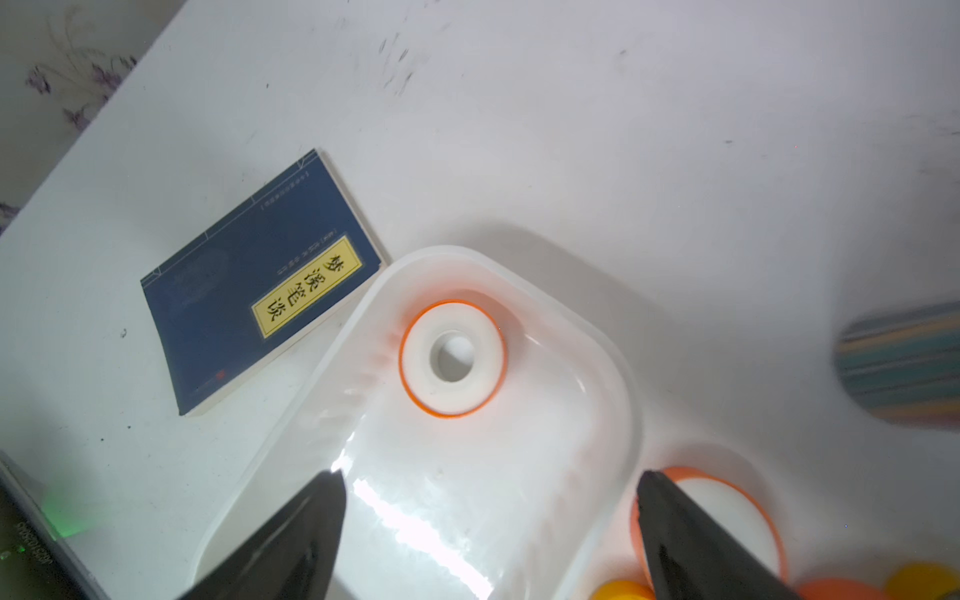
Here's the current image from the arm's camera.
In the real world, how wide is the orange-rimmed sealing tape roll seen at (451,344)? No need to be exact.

It's about 71mm across.

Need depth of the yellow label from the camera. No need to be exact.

266mm or so.

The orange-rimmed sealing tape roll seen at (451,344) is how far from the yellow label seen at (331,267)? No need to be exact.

Just about 113mm.

